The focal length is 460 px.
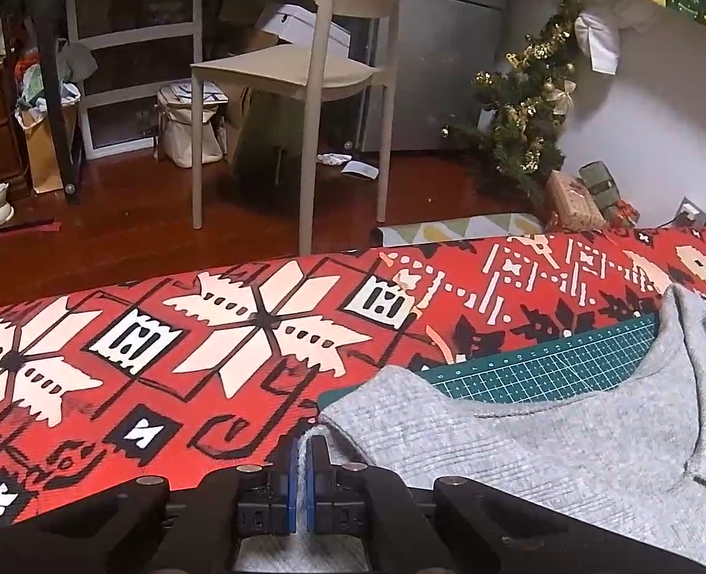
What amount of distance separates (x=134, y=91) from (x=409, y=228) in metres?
1.033

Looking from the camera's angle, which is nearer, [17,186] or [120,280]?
[120,280]

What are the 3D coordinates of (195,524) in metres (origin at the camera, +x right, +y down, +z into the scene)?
(-0.028, 0.043, 0.071)

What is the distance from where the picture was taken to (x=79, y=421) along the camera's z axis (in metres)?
0.159

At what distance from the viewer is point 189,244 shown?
1.099 metres

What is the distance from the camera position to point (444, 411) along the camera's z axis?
167 millimetres

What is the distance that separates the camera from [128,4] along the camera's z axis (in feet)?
3.825

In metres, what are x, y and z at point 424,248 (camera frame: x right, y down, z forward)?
(0.046, -0.025, 0.290)

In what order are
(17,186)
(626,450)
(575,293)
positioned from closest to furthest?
(626,450), (575,293), (17,186)

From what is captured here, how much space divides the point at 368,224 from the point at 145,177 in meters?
0.726

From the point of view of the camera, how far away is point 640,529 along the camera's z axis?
13.5cm

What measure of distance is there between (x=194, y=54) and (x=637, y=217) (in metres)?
1.528

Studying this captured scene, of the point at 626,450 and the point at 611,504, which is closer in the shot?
the point at 611,504

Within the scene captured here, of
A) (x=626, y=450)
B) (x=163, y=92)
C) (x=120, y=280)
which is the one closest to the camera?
(x=626, y=450)

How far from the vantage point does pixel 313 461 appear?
0.117 metres

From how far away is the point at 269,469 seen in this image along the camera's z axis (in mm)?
109

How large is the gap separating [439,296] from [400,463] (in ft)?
0.415

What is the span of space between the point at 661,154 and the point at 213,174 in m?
1.388

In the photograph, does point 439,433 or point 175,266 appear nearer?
point 439,433

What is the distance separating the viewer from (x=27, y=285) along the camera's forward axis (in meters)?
0.913

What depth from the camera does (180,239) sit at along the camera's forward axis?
110.9 centimetres

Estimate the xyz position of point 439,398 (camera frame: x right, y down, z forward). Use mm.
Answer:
(34, 43, 172)

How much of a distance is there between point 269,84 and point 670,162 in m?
1.123
